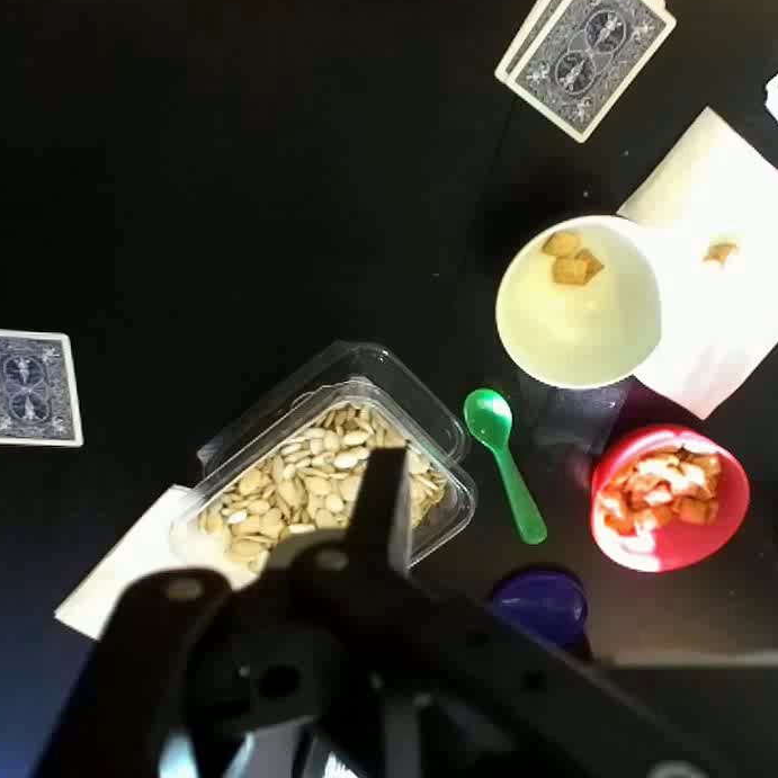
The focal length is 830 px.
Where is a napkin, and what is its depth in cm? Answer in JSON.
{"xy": [713, 199], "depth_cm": 54.5}
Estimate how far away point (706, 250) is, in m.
0.562
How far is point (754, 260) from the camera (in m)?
0.571
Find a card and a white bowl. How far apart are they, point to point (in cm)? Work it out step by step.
Card: at (21, 365), depth ~ 56.2 cm
White bowl: at (578, 331), depth ~ 56.3 cm
Offset in the image plane ~ 37.9 cm
Depth offset = 56.3 - 56.2 = 0.1 cm
Distance = sqrt(offset in the image plane**2 + depth offset**2) = sqrt(37.9**2 + 0.1**2) = 37.9 cm
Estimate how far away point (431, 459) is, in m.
0.562
